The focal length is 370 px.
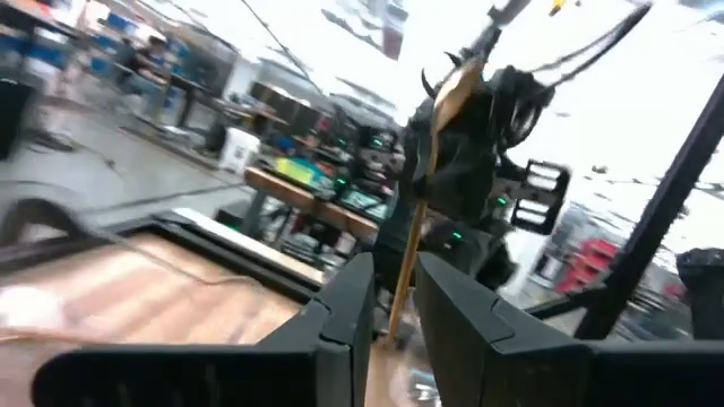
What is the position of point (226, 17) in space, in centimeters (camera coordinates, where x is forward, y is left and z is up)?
(469.7, 177.7, 244.3)

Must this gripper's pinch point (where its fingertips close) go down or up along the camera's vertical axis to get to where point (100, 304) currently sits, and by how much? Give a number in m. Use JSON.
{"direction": "down", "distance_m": 0.085}

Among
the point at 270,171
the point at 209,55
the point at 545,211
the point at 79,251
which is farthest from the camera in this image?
the point at 209,55

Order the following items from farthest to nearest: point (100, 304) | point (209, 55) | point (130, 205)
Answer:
point (209, 55)
point (130, 205)
point (100, 304)

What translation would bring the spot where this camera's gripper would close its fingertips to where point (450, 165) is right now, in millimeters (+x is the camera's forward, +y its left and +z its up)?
(180, -58, 51)

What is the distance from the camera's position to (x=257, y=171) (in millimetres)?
1642

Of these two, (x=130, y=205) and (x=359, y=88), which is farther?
(x=359, y=88)

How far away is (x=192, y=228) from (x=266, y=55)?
184.98 inches

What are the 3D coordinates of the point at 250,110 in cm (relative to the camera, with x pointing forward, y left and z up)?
(488.1, 151.9, 128.5)

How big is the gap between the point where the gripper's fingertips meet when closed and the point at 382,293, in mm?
539

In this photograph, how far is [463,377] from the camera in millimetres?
70

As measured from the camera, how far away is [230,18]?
469.9 cm

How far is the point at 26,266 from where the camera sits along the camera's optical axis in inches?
15.11

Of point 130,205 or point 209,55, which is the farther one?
point 209,55

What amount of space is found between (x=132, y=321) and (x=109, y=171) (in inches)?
136.57

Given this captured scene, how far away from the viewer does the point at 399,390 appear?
18.47 inches

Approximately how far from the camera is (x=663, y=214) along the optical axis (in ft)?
1.81

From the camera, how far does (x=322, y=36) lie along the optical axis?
15.570 ft

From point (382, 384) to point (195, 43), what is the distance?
533.2 cm

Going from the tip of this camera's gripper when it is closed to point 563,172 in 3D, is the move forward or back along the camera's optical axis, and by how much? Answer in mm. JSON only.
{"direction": "forward", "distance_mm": 174}

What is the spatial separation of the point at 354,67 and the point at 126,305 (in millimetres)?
4815

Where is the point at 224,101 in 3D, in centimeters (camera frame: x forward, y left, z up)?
(485.8, 186.1, 140.2)

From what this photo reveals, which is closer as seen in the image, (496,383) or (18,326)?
(496,383)

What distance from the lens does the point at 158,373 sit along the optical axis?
35mm

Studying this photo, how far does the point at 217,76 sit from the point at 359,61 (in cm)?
187.3

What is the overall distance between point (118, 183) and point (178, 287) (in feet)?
10.28

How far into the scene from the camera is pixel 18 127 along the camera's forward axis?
2583mm
